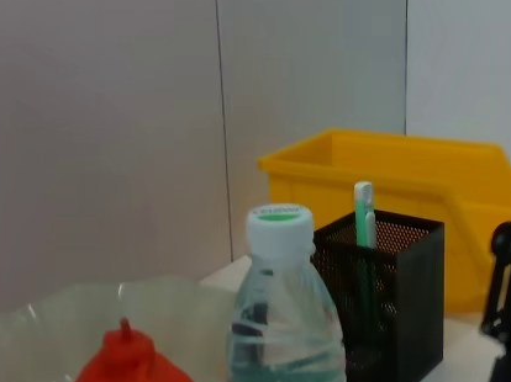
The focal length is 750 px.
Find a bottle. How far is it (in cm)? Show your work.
Pixel: (286, 355)
Endpoints: (228, 337), (341, 337)
Span in the image = 341 − 228 = 113 px
Physical span ≈ 5.4 cm
Distance = focal length × physical span / span in the image = 750 × 5.4 / 113 = 35.8 cm
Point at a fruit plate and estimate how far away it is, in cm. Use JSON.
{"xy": [6, 376], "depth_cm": 50.9}
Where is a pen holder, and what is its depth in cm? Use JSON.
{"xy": [388, 287], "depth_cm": 49.3}
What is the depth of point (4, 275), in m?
0.534
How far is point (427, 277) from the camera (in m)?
0.524
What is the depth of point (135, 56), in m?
0.613
